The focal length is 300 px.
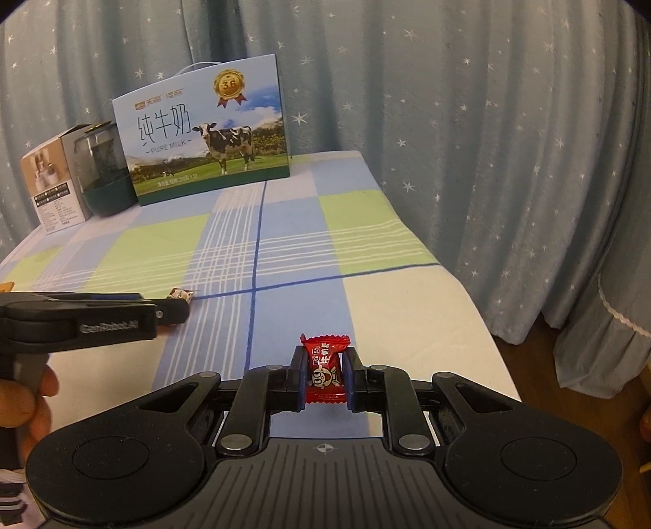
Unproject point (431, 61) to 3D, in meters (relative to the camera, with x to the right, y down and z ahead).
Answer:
(0.229, -0.472, 0.498)

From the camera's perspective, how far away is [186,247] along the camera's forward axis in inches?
12.71

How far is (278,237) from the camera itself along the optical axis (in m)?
0.318

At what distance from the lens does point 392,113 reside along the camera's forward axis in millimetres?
592

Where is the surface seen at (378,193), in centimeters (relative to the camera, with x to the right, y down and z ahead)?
(7.1, -11.8, 39.0)

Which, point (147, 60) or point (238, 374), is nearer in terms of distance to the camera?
point (238, 374)

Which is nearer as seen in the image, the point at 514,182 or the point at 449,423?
the point at 449,423

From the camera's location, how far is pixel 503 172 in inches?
29.06

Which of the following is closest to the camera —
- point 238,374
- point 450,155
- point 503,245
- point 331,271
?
point 238,374

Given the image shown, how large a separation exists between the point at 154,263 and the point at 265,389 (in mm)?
289

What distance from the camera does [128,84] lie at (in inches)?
20.43

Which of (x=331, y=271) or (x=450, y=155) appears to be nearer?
(x=331, y=271)

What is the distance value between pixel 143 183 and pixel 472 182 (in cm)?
81.3

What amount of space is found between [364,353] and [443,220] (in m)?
0.697

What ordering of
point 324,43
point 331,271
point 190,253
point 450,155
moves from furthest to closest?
point 450,155 → point 324,43 → point 190,253 → point 331,271

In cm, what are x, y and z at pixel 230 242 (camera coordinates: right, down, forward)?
(-10.2, -4.3, 32.0)

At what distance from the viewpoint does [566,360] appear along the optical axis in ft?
2.905

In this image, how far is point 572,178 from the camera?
61.1 centimetres

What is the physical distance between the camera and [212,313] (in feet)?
0.783

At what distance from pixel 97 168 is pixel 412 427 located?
0.572 m

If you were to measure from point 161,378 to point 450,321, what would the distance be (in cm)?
21.6

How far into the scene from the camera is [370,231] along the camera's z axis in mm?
313

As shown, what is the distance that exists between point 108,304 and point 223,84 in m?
0.379
